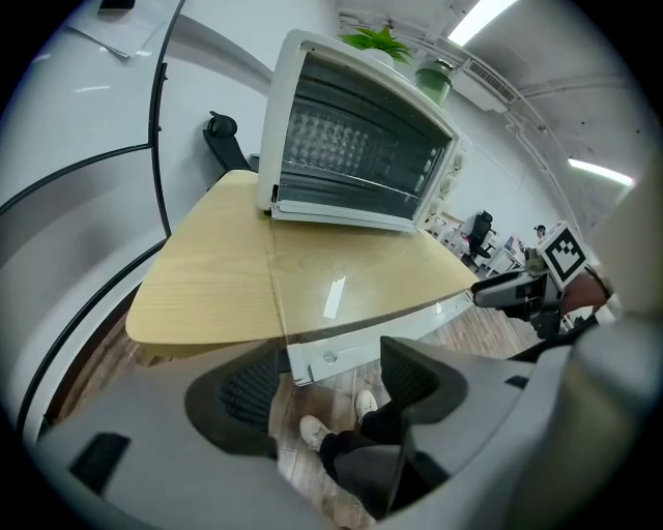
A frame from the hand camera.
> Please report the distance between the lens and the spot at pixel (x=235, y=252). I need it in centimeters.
17.0 centimeters.
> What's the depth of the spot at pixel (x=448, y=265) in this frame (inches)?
Its depth is about 12.0 inches.
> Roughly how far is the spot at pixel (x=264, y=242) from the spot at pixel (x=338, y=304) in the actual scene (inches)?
Best guess: 4.9 inches.
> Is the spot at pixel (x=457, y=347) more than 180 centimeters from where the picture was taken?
no
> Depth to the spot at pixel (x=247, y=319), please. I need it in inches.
4.6 inches, roughly.
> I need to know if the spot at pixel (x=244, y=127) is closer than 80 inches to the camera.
yes
